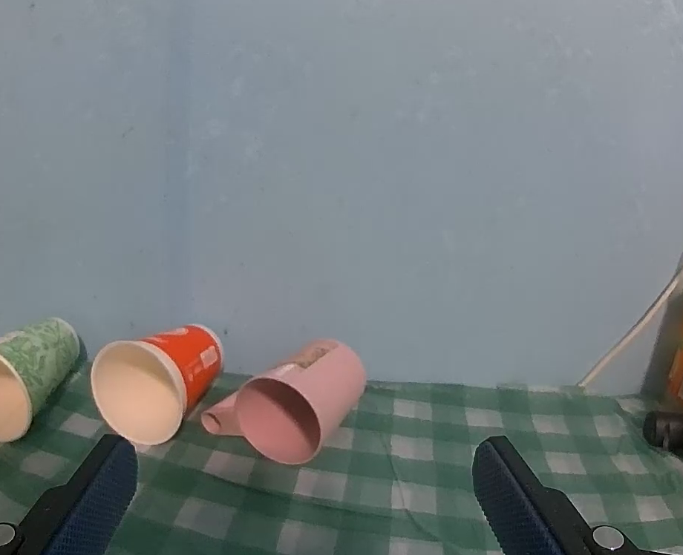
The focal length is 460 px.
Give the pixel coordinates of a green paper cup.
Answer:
(10,378)

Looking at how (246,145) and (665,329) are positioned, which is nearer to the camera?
(246,145)

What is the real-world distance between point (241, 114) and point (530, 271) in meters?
0.293

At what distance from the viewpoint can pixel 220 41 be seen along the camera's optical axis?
1.146 ft

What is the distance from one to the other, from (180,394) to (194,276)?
0.134 meters

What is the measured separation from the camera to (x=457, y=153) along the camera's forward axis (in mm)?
377

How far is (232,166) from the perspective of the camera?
38.2 centimetres

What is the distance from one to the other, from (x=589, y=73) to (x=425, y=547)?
41.2 centimetres

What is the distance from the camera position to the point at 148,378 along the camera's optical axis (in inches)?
13.25

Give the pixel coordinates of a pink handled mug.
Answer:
(300, 407)

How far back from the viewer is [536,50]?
34.8 cm

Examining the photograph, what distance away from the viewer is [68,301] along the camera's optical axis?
41.6cm

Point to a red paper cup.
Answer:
(153, 379)

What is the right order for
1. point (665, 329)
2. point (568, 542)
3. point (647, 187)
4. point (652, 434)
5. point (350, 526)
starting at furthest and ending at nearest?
point (665, 329)
point (647, 187)
point (652, 434)
point (350, 526)
point (568, 542)

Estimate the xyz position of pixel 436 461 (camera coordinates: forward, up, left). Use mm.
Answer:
(331, -141, -76)

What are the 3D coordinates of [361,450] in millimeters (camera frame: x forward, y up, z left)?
(341, -134, -17)

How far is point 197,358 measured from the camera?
0.354 metres

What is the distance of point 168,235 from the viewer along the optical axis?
0.398 meters

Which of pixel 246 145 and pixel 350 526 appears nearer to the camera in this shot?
pixel 350 526

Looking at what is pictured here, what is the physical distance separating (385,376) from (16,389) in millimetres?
341
